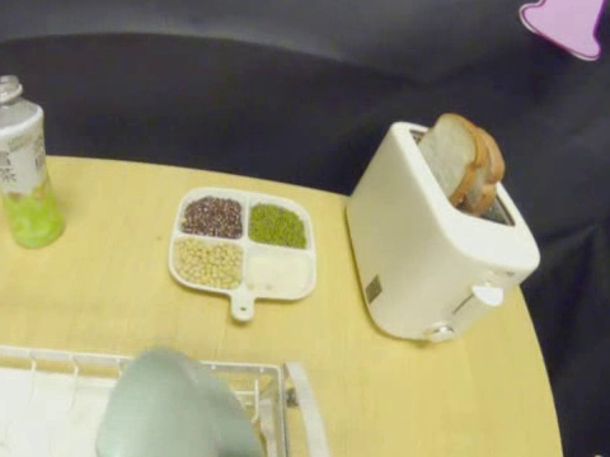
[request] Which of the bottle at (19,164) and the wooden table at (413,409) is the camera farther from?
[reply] wooden table
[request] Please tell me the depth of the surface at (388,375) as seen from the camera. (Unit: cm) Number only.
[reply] 43.7
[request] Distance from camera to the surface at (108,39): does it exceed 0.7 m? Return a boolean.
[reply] False
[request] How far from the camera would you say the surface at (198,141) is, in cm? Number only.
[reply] 60.5
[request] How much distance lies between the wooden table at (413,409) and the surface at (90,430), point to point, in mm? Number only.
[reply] 344
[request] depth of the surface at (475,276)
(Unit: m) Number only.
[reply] 0.371
